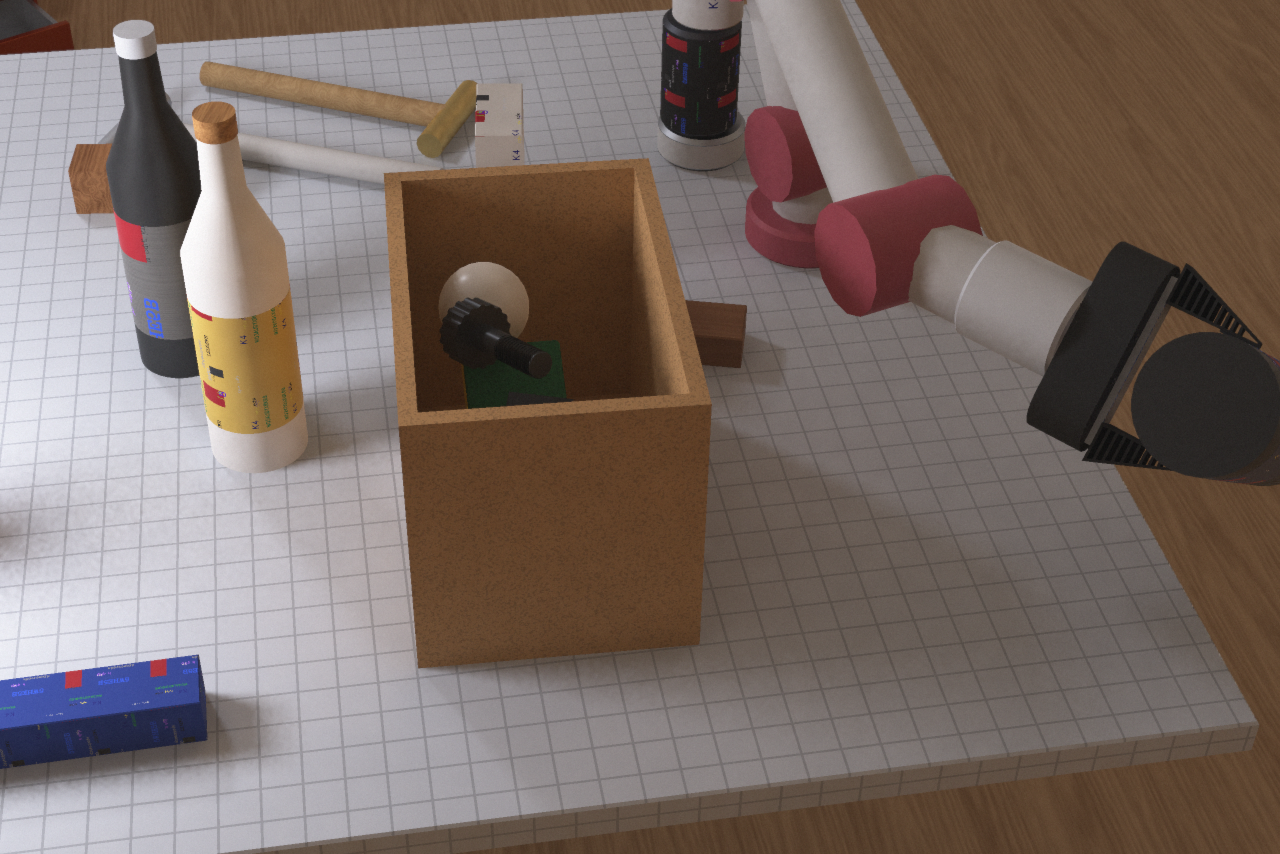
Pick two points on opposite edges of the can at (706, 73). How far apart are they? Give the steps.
Real span ≈ 7.2 cm
Opposite edges: (661, 71), (738, 75)
Span in the image = √((738 − 661)² + (75 − 71)²) = 77 px
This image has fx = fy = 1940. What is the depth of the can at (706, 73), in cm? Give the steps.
Distance = focal length × real span ÷ span in the image = 1940 × 7.2 ÷ 77 = 181.4 cm
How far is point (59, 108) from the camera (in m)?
1.95
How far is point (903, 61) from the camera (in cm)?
335.2
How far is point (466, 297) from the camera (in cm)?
140.5
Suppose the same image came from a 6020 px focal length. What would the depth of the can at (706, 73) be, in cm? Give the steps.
Distance = focal length × real span ÷ span in the image = 6020 × 7.2 ÷ 77 = 562.9 cm
